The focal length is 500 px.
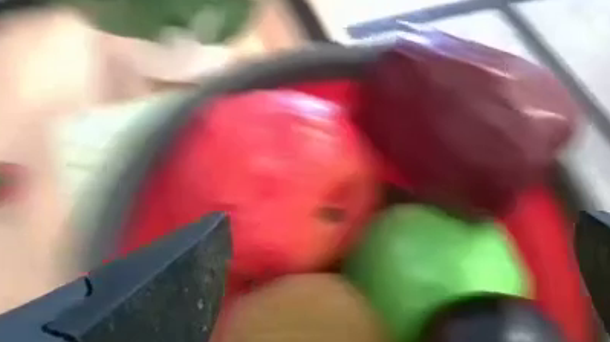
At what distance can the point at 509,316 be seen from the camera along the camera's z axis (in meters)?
0.14

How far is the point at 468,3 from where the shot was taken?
1.87m

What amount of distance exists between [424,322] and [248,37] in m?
0.43

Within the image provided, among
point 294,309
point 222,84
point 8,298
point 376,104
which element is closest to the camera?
point 294,309

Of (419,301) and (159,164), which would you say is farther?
(159,164)

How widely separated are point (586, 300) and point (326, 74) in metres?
0.15

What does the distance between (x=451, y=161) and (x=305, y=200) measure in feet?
0.17

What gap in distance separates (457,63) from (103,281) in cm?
13.7

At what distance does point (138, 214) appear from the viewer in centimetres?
20.1

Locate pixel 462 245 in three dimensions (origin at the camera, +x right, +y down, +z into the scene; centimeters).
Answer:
(6.1, 2.9, 18.9)

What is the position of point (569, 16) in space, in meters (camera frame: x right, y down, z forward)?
(1.067, -0.627, 1.867)

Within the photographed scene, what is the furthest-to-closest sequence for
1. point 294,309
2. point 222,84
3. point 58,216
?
point 58,216, point 222,84, point 294,309

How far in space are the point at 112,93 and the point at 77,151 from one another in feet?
0.23

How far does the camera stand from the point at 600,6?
75.31 inches

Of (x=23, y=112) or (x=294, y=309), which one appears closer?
(x=294, y=309)

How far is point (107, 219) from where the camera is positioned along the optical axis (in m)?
0.19

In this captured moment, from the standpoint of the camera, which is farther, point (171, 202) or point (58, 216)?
point (58, 216)

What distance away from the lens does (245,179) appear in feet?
0.57

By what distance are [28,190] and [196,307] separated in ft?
1.32

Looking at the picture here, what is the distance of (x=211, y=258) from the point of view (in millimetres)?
98

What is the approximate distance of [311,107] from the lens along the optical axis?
182 millimetres

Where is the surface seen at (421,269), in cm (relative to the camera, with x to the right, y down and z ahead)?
(4.4, 3.7, 18.4)

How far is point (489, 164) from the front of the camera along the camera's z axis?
0.16 metres
